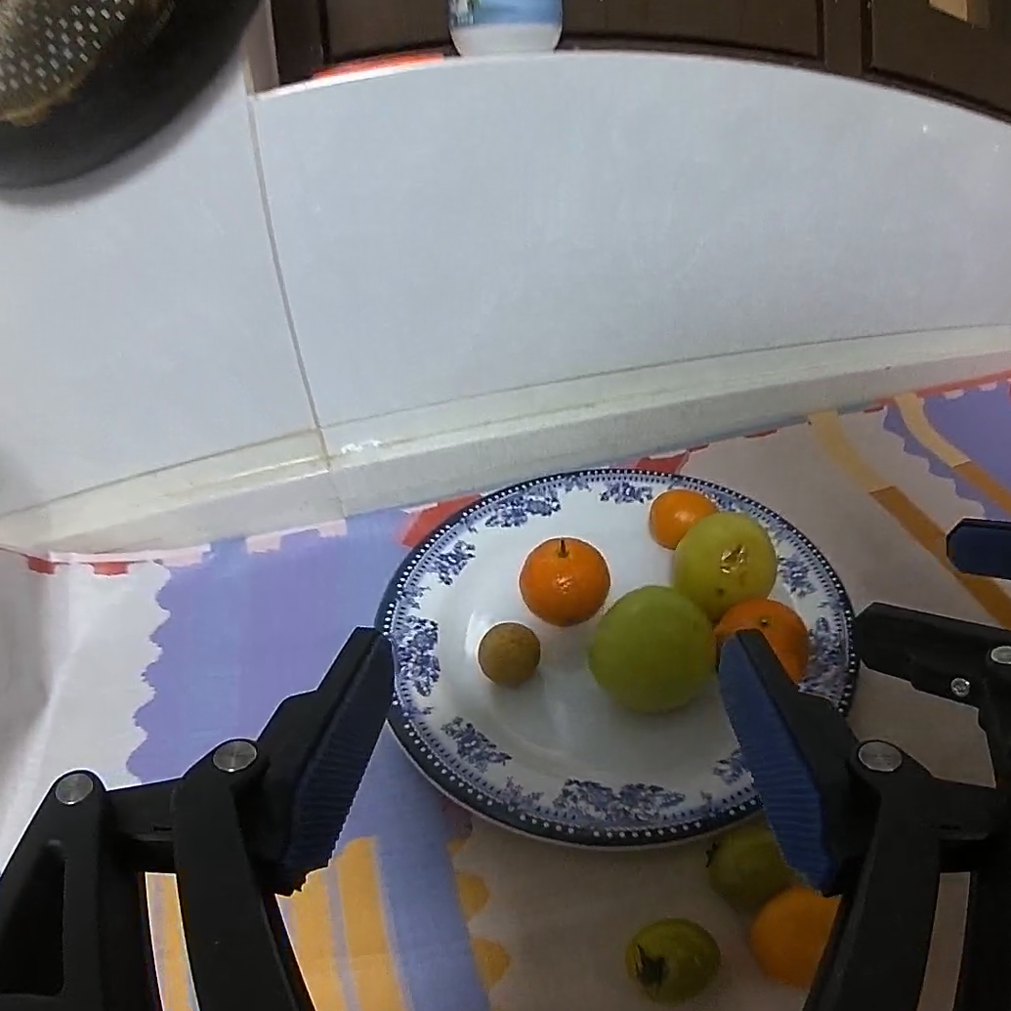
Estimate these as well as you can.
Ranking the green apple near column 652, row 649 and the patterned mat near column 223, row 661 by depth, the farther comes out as the patterned mat.
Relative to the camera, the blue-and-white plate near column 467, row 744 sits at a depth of 217 mm.
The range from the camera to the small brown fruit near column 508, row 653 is 242 mm.
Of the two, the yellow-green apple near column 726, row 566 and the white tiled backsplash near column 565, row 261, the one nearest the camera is the yellow-green apple.
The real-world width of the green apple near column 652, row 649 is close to 48 mm.
